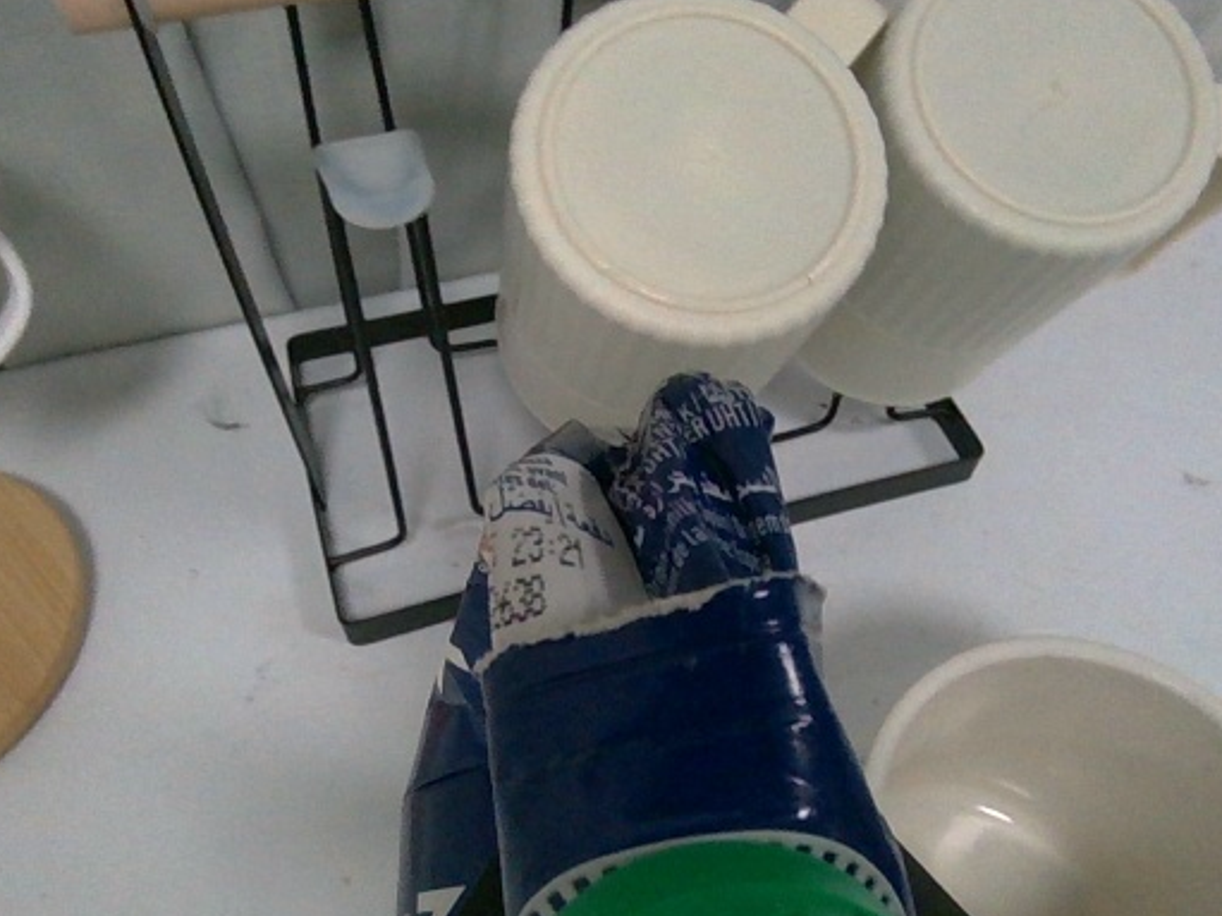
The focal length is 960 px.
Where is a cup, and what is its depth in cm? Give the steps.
Location: (1060, 125)
Endpoints: (896, 17), (1082, 293)
Size in the image = sqrt((1082 - 896)^2 + (293 - 17)^2) = 333 px
Physical size ≈ 7.1 cm
Depth = focal length * physical size / size in the image = 960 * 7.1 / 333 = 20.5 cm
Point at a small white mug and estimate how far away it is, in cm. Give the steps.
Location: (699, 173)
Endpoints: (508, 205), (881, 205)
Size in the image = 881 - 508 = 373 px
Physical size ≈ 7.3 cm
Depth = focal length * physical size / size in the image = 960 * 7.3 / 373 = 18.8 cm
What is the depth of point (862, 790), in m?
0.060
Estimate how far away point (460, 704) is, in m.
0.109
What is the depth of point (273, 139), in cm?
29.9
